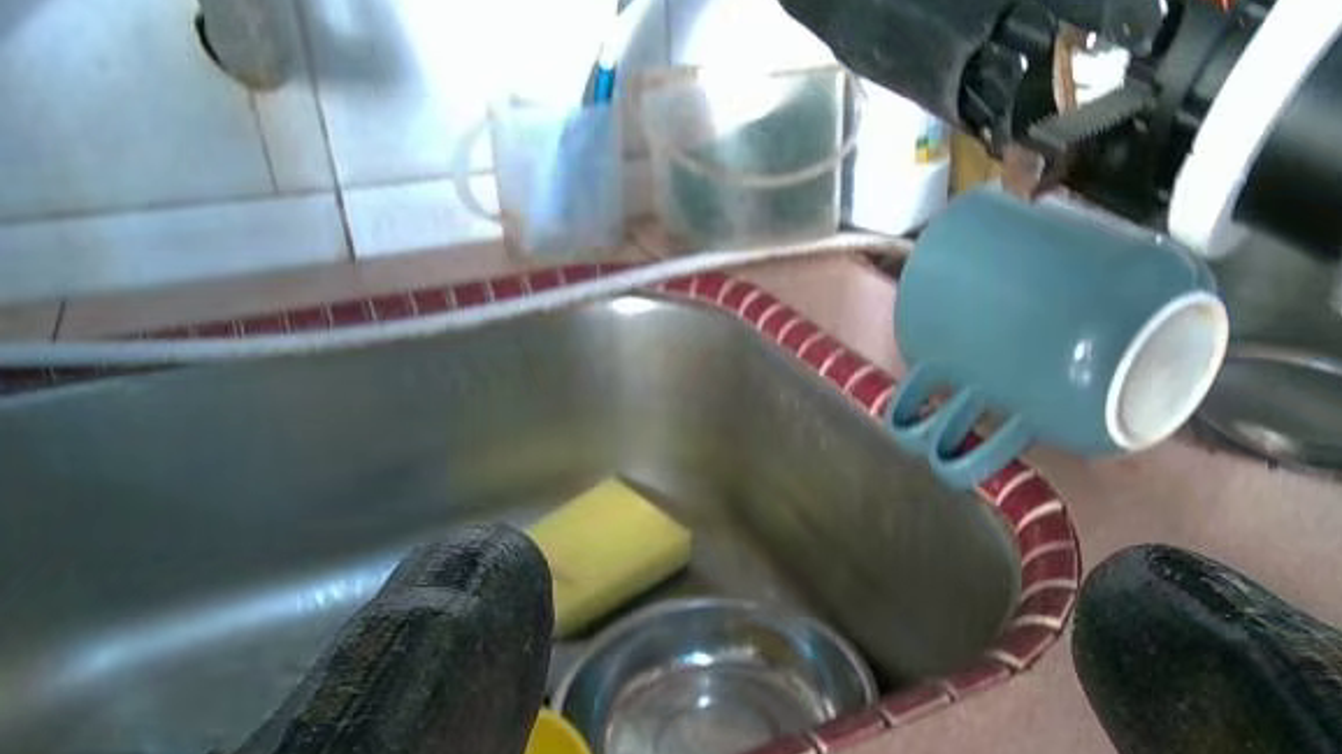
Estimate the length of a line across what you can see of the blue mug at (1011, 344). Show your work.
Real span ≈ 11.2 cm
Opposite edges: (895, 316), (1206, 392)
Span in pixels = √((1206 − 895)² + (392 − 316)²) = 320 px
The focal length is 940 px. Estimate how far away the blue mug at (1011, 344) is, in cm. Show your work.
Distance = focal length × real span ÷ span in pixels = 940 × 11.2 ÷ 320 = 32.9 cm
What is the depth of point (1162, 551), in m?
0.097
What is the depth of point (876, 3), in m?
0.206
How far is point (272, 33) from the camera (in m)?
0.387
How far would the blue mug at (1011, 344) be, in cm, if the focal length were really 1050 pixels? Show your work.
Distance = focal length × real span ÷ span in pixels = 1050 × 11.2 ÷ 320 = 36.8 cm
